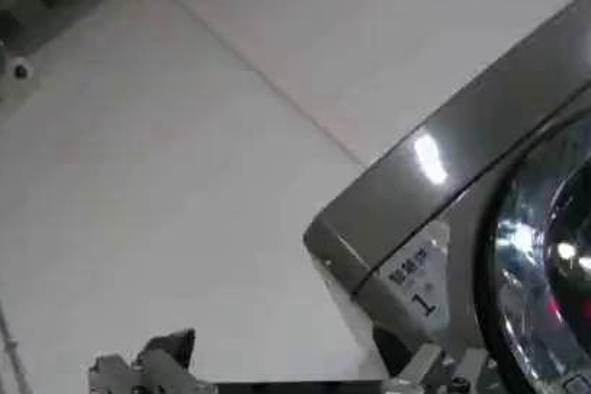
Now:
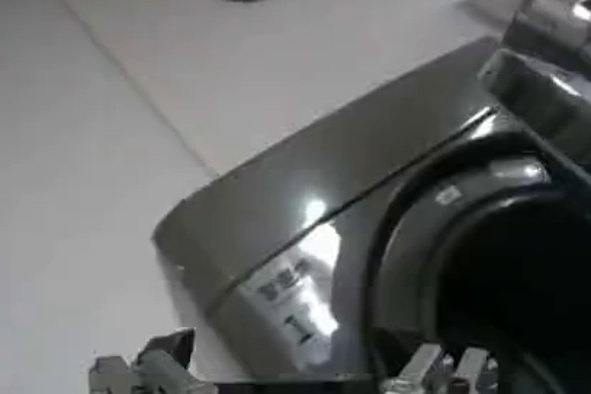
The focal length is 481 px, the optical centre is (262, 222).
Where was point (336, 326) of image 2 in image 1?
[451, 300]
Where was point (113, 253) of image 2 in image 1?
[261, 225]
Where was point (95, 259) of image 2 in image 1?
[246, 232]
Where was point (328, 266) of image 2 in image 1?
[443, 252]
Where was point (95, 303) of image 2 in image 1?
[254, 269]
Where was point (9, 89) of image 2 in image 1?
[147, 92]
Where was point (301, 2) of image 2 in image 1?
out of view
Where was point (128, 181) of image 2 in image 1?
[261, 157]
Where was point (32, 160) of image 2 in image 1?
[179, 153]
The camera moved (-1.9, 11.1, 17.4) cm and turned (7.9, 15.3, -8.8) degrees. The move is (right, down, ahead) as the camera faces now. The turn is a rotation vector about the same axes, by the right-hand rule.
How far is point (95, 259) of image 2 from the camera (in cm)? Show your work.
Same point in image 1: (246, 232)
Lens distortion: small
With the camera's turn undone = (246, 232) rotated by (-7.9, -15.3, 8.8) degrees = (106, 288)
Shift in y = 288 − 259 = 29 px
Pixels from centre = 288 − 222 = 66 px
Depth = (focal length × move down − pixels from centre × move ahead) / shift = (481 × 11.1 − 66 × 17.4) / 29 = (5339.1 − 1148.4) / 29 = 4190.7 / 29 = 144.5 cm
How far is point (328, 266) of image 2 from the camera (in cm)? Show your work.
Same point in image 1: (443, 252)
Lens distortion: small
With the camera's turn undone = (443, 252) rotated by (-7.9, -15.3, 8.8) degrees = (298, 333)
Shift in y = 333 − 266 = 67 px
Pixels from centre = 333 − 222 = 111 px
Depth = (focal length × move down − pixels from centre × move ahead) / shift = (481 × 11.1 − 111 × 17.4) / 67 = (5339.1 − 1931.4) / 67 = 3407.7 / 67 = 50.9 cm
